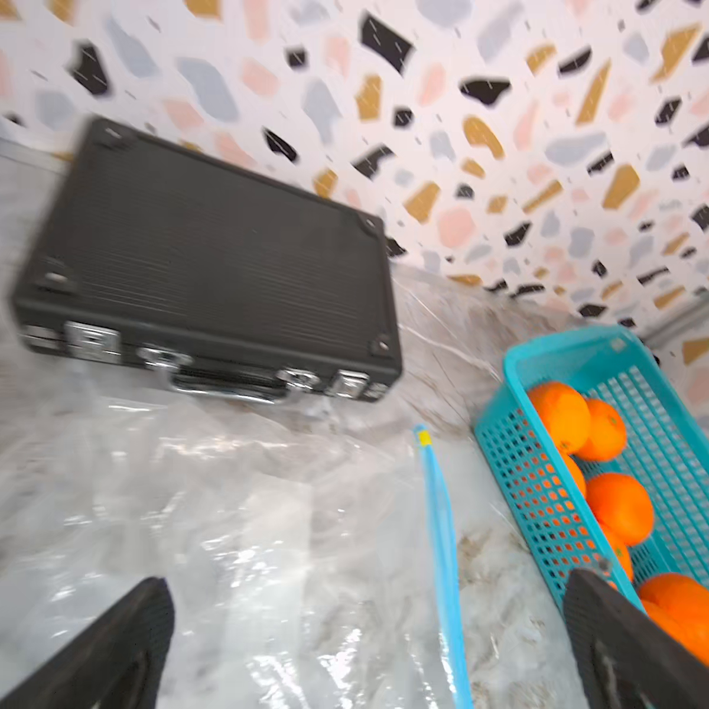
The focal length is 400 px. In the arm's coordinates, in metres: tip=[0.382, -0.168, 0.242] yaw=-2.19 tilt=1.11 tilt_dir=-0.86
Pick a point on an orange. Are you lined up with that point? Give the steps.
Orange: pixel (618, 498)
Where the gripper would land if lowered vertically: (222, 631)
Error right in the image ~ 0.364 m
Error up in the image ~ 0.112 m
Image right, in the arm's axes = (cos(yaw), sin(yaw)) = (cos(-2.19), sin(-2.19)) = (-0.580, -0.814)
Image up, in the arm's axes = (-sin(yaw), cos(yaw)) = (0.814, -0.580)
Move = error right * image right + error up * image up = 0.364 * (-0.580, -0.814) + 0.112 * (0.814, -0.580) = (-0.120, -0.361) m
Target = tip + move = (0.382, -0.168) + (-0.120, -0.361) = (0.262, -0.529) m
Distance to move = sqrt((-0.120)**2 + (-0.361)**2) = 0.380 m
Lined up (within 0.02 m)? 0.380 >= 0.02, so no
